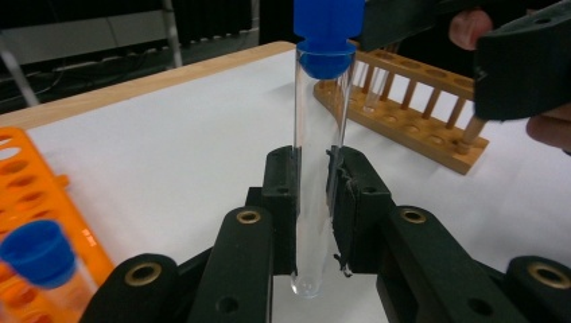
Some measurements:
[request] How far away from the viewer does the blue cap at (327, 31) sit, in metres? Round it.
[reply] 0.06 m
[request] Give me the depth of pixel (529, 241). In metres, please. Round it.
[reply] 0.25 m
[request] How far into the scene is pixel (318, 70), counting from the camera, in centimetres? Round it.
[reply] 6 cm
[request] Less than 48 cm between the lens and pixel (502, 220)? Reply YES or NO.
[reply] YES
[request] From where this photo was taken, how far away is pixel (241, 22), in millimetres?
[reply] 2486 mm
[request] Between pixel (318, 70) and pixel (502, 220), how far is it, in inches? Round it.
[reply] 12 in
